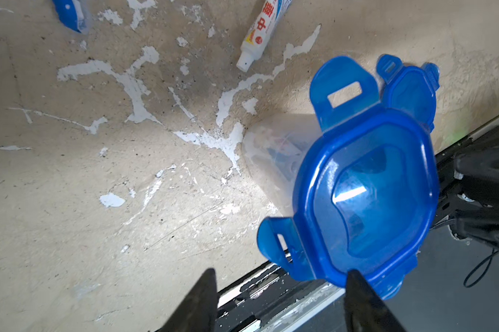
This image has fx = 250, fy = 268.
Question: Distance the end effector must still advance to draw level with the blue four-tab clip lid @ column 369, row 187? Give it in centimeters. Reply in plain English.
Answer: Along the gripper's pointing direction, the blue four-tab clip lid @ column 369, row 187 lies ahead of the fingertips by 3.3 centimeters.

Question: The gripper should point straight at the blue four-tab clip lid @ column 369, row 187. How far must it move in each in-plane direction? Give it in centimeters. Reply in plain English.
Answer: Before approaching the blue four-tab clip lid @ column 369, row 187, the arm must first move 4.1 centimeters to the right and 1.9 centimeters up.

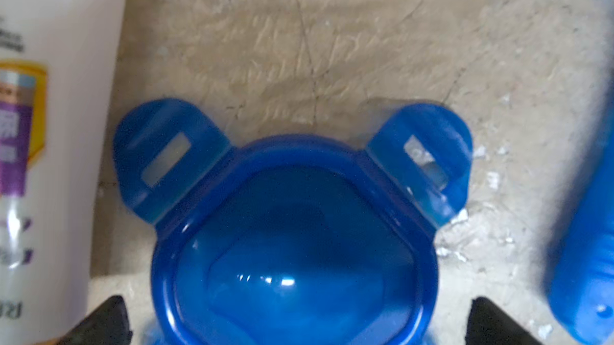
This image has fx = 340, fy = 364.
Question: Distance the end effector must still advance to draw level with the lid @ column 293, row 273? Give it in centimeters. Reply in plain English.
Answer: Along the gripper's pointing direction, the lid @ column 293, row 273 lies ahead of the fingertips by 1.2 centimeters.

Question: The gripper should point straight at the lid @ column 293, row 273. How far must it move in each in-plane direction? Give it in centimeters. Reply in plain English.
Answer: Before approaching the lid @ column 293, row 273, the arm must first move 0.1 centimeters to the left and 0.3 centimeters up.

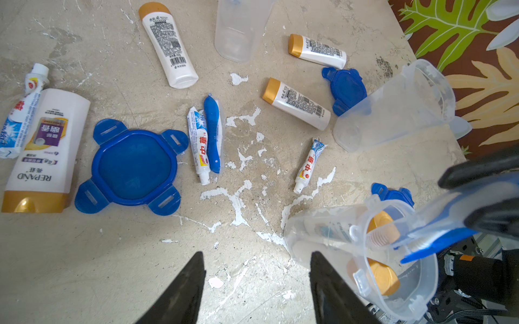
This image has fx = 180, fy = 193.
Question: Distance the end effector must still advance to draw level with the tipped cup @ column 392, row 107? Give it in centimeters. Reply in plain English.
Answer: Along the gripper's pointing direction, the tipped cup @ column 392, row 107 lies ahead of the fingertips by 17.5 centimeters.

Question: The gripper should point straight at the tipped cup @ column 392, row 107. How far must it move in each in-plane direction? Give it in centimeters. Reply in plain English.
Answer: Before approaching the tipped cup @ column 392, row 107, the arm must first move 17.3 centimeters to the right and 4.0 centimeters up.

